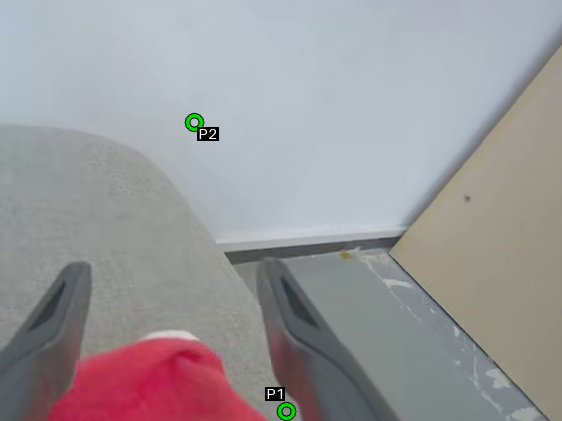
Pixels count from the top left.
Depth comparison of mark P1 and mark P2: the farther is mark P2.
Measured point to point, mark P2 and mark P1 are 16.3 in apart.
